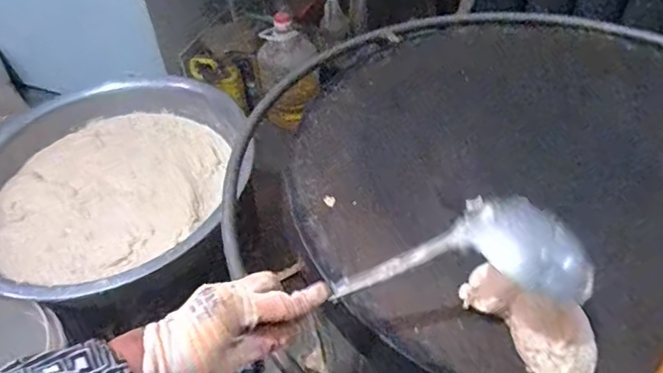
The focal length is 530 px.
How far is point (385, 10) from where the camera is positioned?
1.40m

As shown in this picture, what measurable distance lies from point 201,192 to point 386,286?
56.5 cm

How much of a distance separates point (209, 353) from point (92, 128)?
33.45 inches

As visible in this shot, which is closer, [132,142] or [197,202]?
[197,202]

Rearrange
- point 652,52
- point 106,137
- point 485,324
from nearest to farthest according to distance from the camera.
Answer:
point 485,324, point 652,52, point 106,137

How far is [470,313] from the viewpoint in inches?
20.92

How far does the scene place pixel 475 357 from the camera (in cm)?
50.7

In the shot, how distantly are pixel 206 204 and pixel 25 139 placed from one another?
0.43 m

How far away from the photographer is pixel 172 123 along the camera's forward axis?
111.9cm

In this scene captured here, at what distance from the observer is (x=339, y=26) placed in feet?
4.72

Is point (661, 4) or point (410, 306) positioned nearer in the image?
point (410, 306)

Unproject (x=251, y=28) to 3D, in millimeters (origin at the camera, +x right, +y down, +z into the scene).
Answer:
(-220, -434, 1424)

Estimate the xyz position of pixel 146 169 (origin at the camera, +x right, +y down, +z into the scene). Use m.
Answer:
(-0.392, -0.037, 1.087)

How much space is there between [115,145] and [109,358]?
0.80 metres

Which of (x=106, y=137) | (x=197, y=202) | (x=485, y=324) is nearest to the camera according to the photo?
(x=485, y=324)

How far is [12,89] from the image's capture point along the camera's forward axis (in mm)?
1736

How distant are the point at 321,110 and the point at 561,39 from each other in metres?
0.39

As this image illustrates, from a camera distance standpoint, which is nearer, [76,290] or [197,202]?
[76,290]

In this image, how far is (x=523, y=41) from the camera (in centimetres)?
82.4

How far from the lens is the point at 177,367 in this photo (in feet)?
1.34

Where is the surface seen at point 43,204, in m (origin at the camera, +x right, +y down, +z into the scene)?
(-0.544, 0.034, 0.959)

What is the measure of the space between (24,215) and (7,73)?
102.6 cm

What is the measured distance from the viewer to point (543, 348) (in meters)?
0.47
